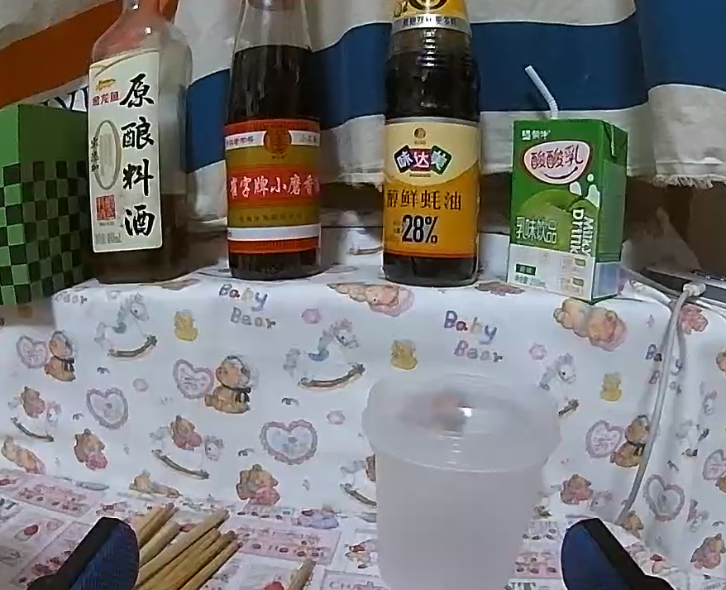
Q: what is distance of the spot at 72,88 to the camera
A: 39.8cm
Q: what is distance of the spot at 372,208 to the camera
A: 39.5cm
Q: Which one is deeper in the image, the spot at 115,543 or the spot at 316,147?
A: The spot at 316,147
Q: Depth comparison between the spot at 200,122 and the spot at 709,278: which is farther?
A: The spot at 200,122
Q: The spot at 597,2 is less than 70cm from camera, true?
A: Yes
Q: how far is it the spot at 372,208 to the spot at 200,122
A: 14.7cm
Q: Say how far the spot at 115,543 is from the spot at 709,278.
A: 36.4cm
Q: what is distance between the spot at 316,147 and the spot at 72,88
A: 27.4cm
